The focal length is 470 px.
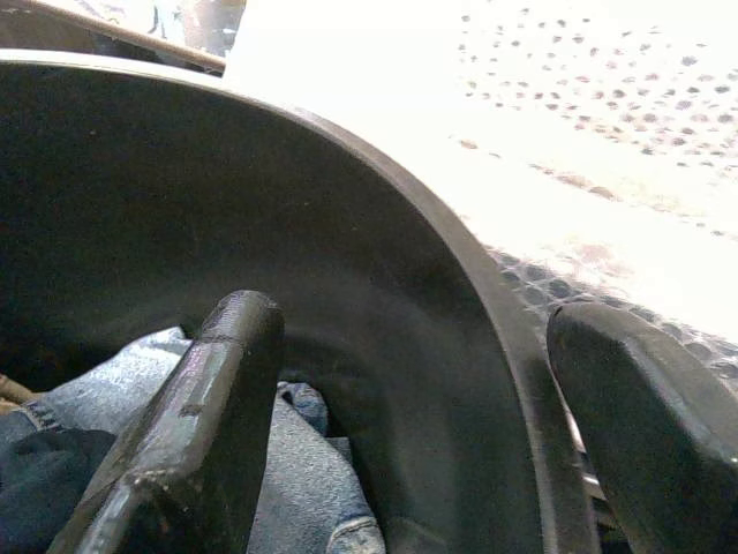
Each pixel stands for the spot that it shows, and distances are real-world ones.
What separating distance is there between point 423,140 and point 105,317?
0.212 meters

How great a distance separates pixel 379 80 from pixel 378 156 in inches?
2.04

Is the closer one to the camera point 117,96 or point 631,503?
point 631,503

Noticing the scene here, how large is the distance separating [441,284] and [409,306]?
27 mm

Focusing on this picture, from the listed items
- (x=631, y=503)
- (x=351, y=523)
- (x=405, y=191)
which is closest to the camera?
(x=631, y=503)

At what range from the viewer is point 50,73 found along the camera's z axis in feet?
0.608

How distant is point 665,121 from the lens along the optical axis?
16.3cm

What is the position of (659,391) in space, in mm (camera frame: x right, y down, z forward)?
(40, 17, 66)

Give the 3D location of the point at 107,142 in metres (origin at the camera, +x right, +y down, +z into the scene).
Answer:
(-0.116, -0.058, 0.203)

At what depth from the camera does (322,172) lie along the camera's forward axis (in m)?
0.177

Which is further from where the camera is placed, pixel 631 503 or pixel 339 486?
pixel 339 486

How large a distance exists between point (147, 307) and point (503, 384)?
0.234m

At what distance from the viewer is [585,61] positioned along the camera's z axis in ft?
0.547

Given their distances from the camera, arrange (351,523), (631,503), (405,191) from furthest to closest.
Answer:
1. (351,523)
2. (405,191)
3. (631,503)

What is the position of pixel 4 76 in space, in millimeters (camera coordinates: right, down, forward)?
(-145, -78, 183)

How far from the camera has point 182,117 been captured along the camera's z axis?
190 millimetres

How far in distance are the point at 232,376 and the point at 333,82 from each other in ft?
0.562

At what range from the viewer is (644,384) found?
0.069m

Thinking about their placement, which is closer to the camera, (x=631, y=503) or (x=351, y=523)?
(x=631, y=503)

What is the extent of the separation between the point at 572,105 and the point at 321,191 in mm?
100

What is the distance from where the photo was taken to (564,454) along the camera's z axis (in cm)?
9.4

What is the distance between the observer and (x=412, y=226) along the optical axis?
0.159m

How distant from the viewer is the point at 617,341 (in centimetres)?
7.7
